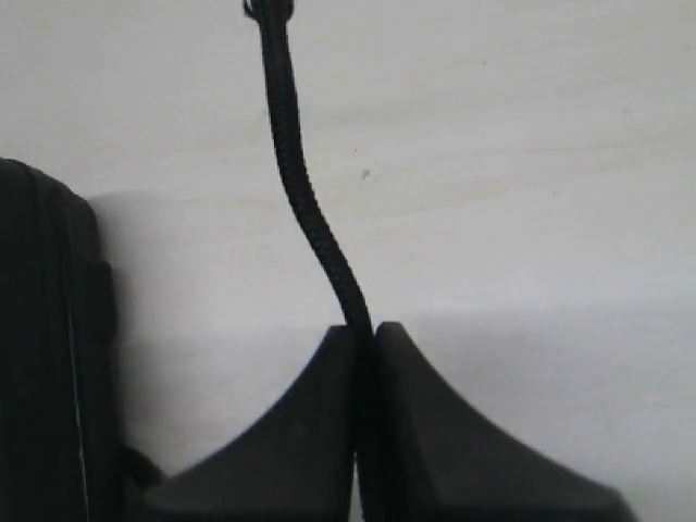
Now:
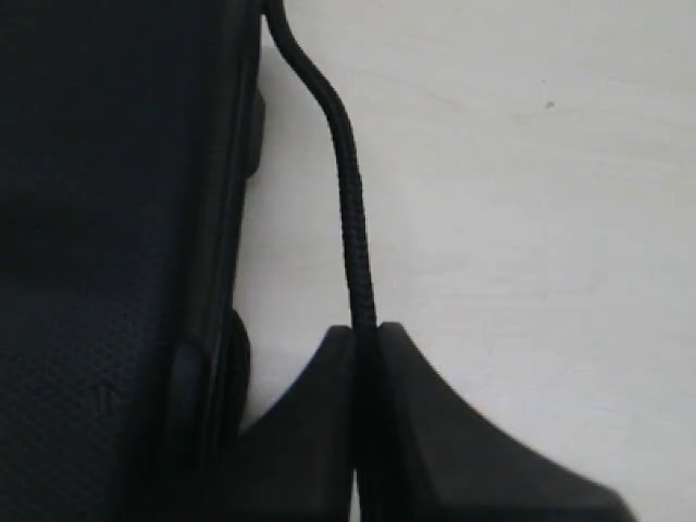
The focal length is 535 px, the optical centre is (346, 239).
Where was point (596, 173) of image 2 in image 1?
[410, 233]
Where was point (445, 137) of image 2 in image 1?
[266, 243]
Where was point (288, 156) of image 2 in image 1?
[136, 309]
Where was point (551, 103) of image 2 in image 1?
[359, 171]
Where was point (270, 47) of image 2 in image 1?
[101, 206]
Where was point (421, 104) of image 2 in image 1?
[240, 217]
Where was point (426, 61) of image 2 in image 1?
[237, 169]
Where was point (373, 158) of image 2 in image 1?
[207, 286]
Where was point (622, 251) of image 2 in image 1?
[445, 309]
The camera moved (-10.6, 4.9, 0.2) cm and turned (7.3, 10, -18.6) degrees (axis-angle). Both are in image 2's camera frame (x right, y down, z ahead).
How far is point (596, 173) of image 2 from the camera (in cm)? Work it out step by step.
Same point in image 1: (410, 233)
Lens distortion: small
Without the rotation = (410, 233) rotated by (-7.3, -10, 18.6) degrees = (305, 306)
Disparity in x = 305 - 596 = -291 px
Pixels from centre = 305 - 346 = -41 px
Depth = (focal length * move right - pixels from centre * move ahead) / disparity = (535 * (-10.6) - (-41) * 0.2) / (-291) = (-5671 - (-8.2)) / (-291) = -5662.8 / (-291) = 19.5 cm
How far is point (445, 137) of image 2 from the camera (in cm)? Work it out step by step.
Same point in image 1: (266, 243)
Lens distortion: small
Without the rotation = (266, 243) rotated by (-7.3, -10, 18.6) degrees = (160, 269)
Disparity in x = 160 - 445 = -285 px
Pixels from centre = 160 - 346 = -186 px
Depth = (focal length * move right - pixels from centre * move ahead) / disparity = (535 * (-10.6) - (-186) * 0.2) / (-285) = (-5671 - (-37.2)) / (-285) = -5633.8 / (-285) = 19.8 cm
